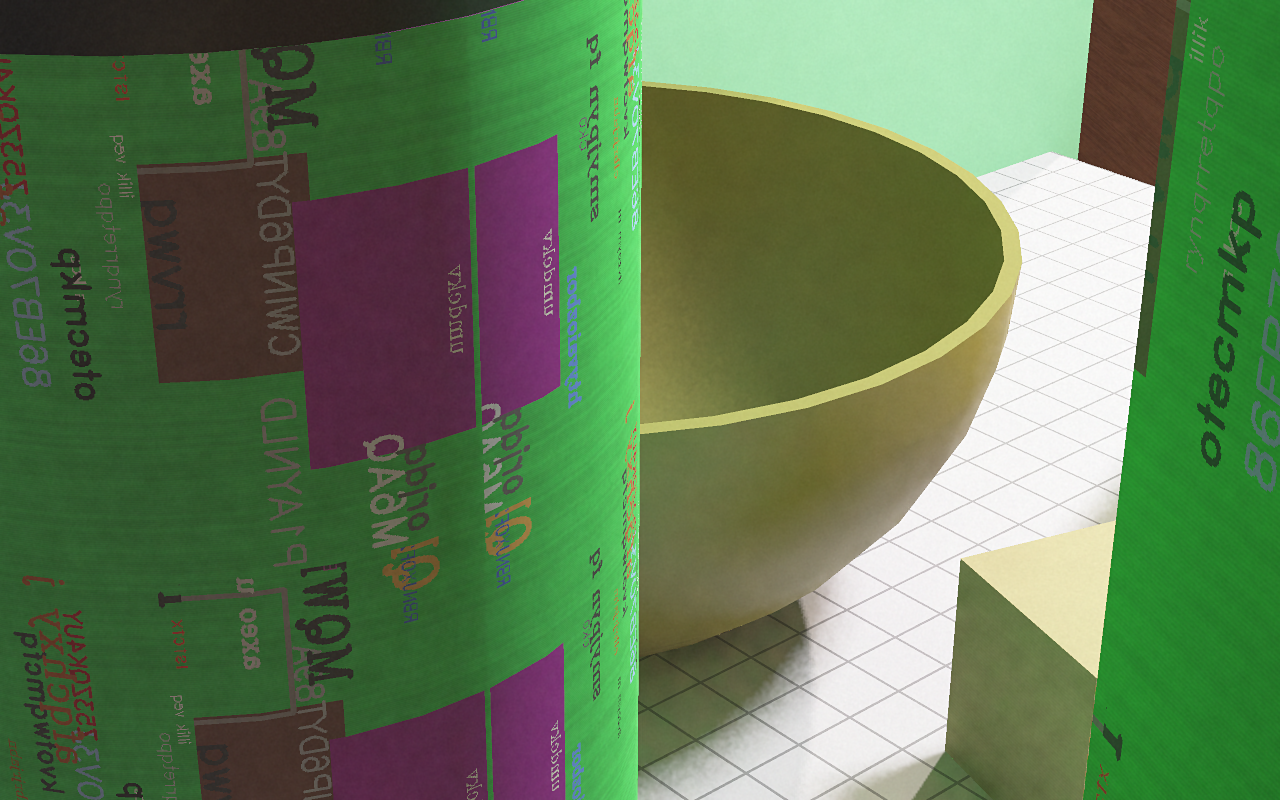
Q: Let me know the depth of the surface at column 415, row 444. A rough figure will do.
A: 20cm.
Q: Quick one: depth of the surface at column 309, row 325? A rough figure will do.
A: 19cm.
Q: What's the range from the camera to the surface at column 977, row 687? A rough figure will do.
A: 34cm.
